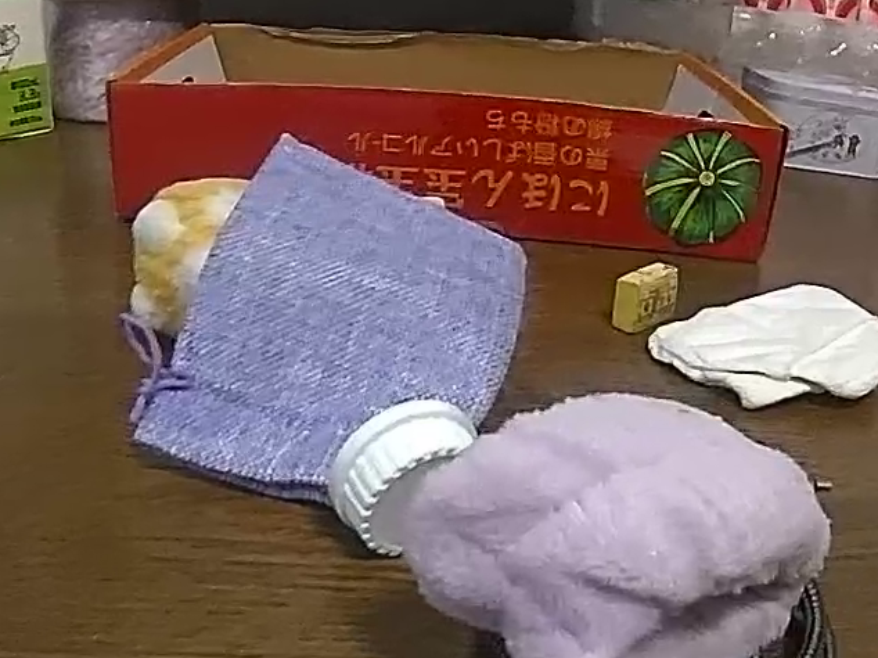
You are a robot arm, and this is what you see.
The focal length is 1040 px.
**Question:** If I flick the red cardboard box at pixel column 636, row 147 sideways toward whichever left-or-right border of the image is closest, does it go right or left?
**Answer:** right

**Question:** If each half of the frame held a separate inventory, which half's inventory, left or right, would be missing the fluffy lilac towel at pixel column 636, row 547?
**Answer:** left

